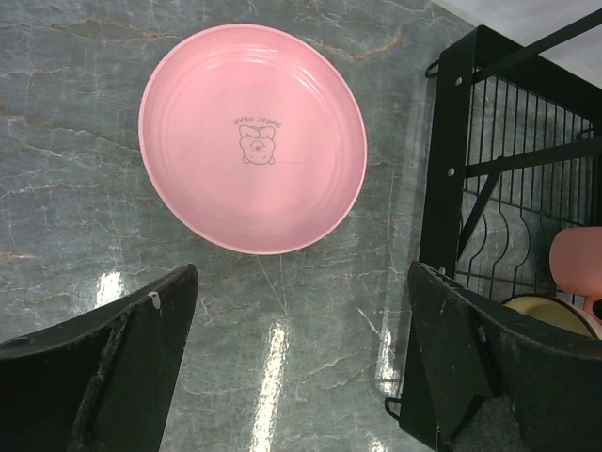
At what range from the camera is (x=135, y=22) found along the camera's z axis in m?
0.31

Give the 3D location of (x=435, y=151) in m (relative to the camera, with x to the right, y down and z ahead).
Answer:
(0.133, -0.079, 0.379)

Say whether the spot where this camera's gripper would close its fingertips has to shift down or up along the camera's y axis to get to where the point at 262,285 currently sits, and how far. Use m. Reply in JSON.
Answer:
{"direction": "down", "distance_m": 0.034}

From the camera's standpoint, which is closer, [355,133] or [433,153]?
[355,133]

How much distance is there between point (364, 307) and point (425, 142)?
0.20 meters

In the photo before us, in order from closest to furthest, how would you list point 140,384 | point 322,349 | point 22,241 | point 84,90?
point 140,384 → point 22,241 → point 84,90 → point 322,349

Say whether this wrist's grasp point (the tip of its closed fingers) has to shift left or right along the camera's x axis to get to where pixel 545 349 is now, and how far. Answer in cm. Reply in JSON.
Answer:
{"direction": "right", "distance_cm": 4.4}

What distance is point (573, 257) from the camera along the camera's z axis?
0.42 meters

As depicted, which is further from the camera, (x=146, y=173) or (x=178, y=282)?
(x=146, y=173)

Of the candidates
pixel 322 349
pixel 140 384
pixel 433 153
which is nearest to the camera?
pixel 140 384

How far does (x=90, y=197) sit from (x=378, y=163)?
0.27 metres

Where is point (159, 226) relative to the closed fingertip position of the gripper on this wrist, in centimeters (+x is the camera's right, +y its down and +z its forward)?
(-11.9, -2.0, 15.4)

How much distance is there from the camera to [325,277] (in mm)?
357

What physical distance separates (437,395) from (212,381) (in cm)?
24.2

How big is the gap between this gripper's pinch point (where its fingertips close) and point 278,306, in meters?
0.20

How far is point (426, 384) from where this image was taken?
0.32m

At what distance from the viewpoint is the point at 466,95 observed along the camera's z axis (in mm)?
351

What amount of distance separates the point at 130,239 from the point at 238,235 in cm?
8.6

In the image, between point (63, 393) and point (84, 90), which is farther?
point (84, 90)

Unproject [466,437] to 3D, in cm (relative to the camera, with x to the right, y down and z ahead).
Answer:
(4.2, 5.5, 9.6)

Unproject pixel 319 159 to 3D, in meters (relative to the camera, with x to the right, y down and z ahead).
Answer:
(0.013, -0.065, 0.355)

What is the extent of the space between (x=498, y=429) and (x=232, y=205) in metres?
0.27

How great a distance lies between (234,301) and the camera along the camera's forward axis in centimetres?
32.3

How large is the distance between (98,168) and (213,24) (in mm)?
164

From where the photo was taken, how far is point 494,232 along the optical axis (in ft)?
1.42

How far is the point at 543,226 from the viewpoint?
0.46 m

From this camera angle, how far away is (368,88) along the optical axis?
39.1 cm
